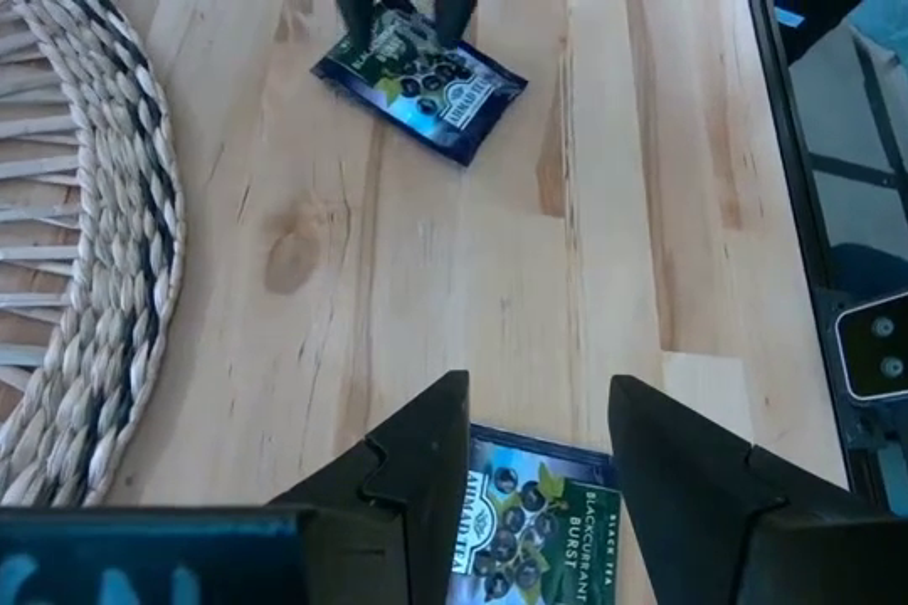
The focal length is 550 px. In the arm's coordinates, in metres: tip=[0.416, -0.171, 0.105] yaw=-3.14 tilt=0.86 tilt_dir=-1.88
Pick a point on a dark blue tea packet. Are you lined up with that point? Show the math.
Dark blue tea packet: at (439, 91)
Spot straight below the gripper: (442, 472)
Gap right in the image ≈ -0.014 m
Gap up in the image ≈ 0.157 m
Image right, in the arm's axes = (cos(yaw), sin(yaw)) = (cos(-3.14), sin(-3.14)) = (-1.000, -0.002)
Image up, in the arm's axes = (-sin(yaw), cos(yaw)) = (0.002, -1.000)
Move = gap right × image right + gap up × image up = -0.014 × (-1.000, -0.002) + 0.157 × (0.002, -1.000) = (0.014, -0.157) m
Goal = tip + move = (0.416, -0.171) + (0.014, -0.157) = (0.430, -0.328) m
Distance to move = √(0.014² + (-0.157)²) = 0.158 m
Lined up (within 0.02 m)? 0.158 ≥ 0.02, so no
